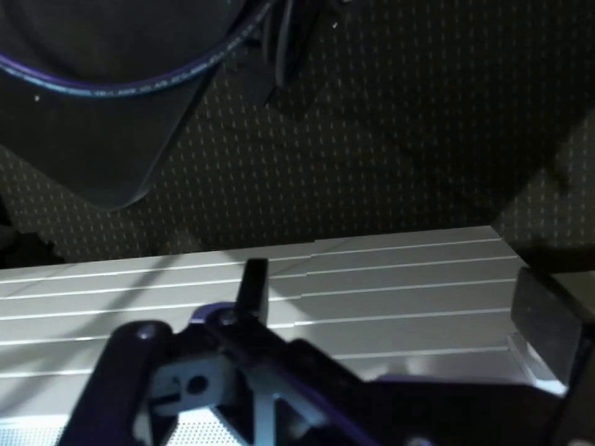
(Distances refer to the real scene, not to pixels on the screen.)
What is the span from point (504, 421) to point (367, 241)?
2.419 ft

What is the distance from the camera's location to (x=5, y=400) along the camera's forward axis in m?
0.504

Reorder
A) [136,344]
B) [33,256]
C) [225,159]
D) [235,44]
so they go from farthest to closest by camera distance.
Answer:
[33,256] > [225,159] > [235,44] > [136,344]

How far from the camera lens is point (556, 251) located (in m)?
0.929

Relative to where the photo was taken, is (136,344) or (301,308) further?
(301,308)

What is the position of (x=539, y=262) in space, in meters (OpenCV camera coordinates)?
(0.511, 0.084, 0.942)

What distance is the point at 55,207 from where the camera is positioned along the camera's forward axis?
1.098 meters

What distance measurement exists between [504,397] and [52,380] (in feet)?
1.828

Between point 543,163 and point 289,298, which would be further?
point 543,163

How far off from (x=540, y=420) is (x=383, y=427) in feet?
0.116

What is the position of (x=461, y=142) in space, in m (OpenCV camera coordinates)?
(0.329, -0.162, 0.902)

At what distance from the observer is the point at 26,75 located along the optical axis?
0.663 feet

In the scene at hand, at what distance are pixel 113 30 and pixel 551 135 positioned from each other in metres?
0.882

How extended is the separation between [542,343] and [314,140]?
2.762 feet

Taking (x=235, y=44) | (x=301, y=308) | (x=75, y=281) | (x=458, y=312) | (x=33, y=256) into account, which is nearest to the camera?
(x=235, y=44)

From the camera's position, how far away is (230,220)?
1.040 meters

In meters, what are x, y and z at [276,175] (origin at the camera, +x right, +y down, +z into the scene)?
(-0.045, -0.103, 0.991)

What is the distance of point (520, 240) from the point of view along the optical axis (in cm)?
93.6

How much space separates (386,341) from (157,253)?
73.1 cm

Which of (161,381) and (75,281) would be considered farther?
(75,281)

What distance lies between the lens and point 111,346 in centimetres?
10.3

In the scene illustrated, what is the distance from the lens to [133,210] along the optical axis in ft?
3.508

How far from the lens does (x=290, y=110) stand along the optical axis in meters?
0.944
